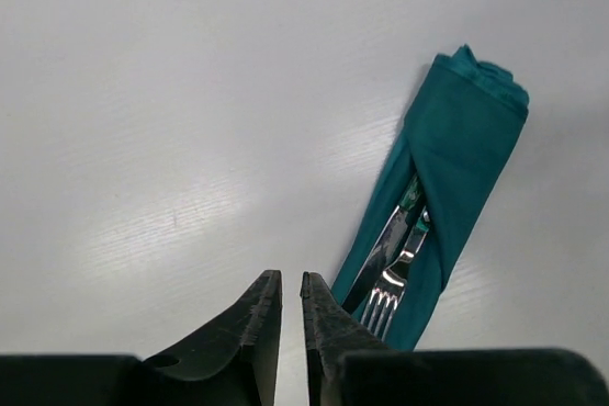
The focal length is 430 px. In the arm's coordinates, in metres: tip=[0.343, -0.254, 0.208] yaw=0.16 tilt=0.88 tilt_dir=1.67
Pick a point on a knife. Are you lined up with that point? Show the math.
Knife: at (386, 247)
Where the gripper would land if lowered vertically: (284, 248)
Offset right in the picture: about 0.080 m
Offset up in the picture: about 0.000 m
Picture right, in the arm's axes = (cos(yaw), sin(yaw)) = (cos(0.16), sin(0.16)) = (0.987, 0.159)
Picture up, in the arm's axes = (-sin(yaw), cos(yaw)) = (-0.159, 0.987)
Move = offset right * picture right + offset up * picture up = 0.080 * (0.987, 0.159) + 0.000 * (-0.159, 0.987) = (0.079, 0.013) m
Goal = tip + move = (0.343, -0.254) + (0.079, 0.013) = (0.422, -0.241) m
Length of the move = sqrt(0.079^2 + 0.013^2) = 0.080 m
Lined up (within 0.02 m)? 0.080 >= 0.02, so no
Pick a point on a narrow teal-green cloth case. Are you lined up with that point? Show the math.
Narrow teal-green cloth case: at (466, 113)
Where the gripper would land if lowered vertically: (284, 248)
Offset right in the picture: about 0.137 m
Offset up in the picture: about 0.101 m
Picture right, in the arm's axes = (cos(yaw), sin(yaw)) = (cos(0.16), sin(0.16)) = (0.987, 0.159)
Picture up, in the arm's axes = (-sin(yaw), cos(yaw)) = (-0.159, 0.987)
Move = offset right * picture right + offset up * picture up = 0.137 * (0.987, 0.159) + 0.101 * (-0.159, 0.987) = (0.119, 0.121) m
Goal = tip + move = (0.343, -0.254) + (0.119, 0.121) = (0.462, -0.133) m
Length of the move = sqrt(0.119^2 + 0.121^2) = 0.170 m
Lined up (within 0.02 m)? 0.170 >= 0.02, so no
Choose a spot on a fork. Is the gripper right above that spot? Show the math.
Fork: at (388, 289)
Where the gripper would land if lowered vertically: (284, 248)
Offset right in the picture: about 0.082 m
Offset up in the picture: about -0.032 m
Picture right, in the arm's axes = (cos(yaw), sin(yaw)) = (cos(0.16), sin(0.16)) = (0.987, 0.159)
Picture up, in the arm's axes = (-sin(yaw), cos(yaw)) = (-0.159, 0.987)
Move = offset right * picture right + offset up * picture up = 0.082 * (0.987, 0.159) + (-0.032) * (-0.159, 0.987) = (0.086, -0.019) m
Goal = tip + move = (0.343, -0.254) + (0.086, -0.019) = (0.429, -0.273) m
Length of the move = sqrt(0.086^2 + (-0.019)^2) = 0.088 m
Lined up (within 0.02 m)? 0.088 >= 0.02, so no
